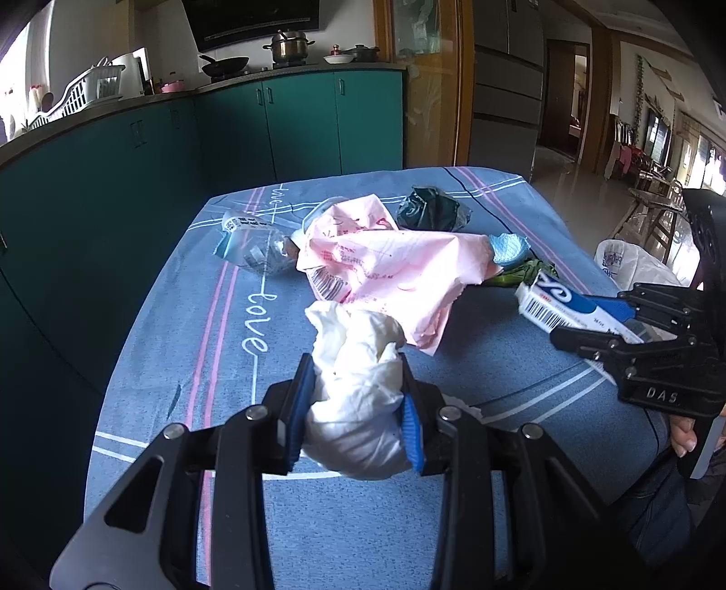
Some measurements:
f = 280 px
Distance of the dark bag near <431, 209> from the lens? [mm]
approximately 214 mm
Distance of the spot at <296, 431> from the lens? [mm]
approximately 76 mm
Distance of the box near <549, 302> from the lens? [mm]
approximately 148 mm
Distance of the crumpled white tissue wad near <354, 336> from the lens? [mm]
approximately 112 mm
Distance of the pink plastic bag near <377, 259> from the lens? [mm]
approximately 165 mm
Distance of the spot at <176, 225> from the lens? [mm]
approximately 1046 mm
